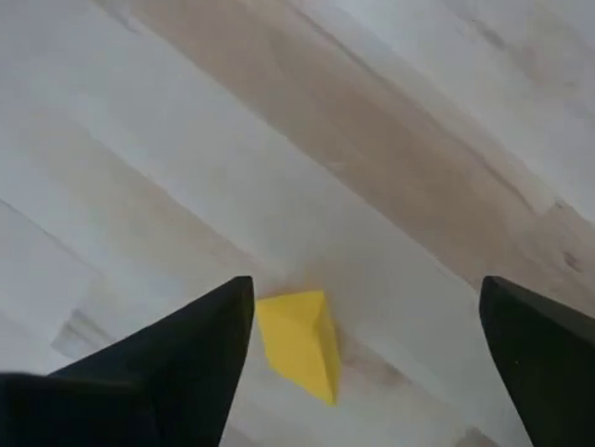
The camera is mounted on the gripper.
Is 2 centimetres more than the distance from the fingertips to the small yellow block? No
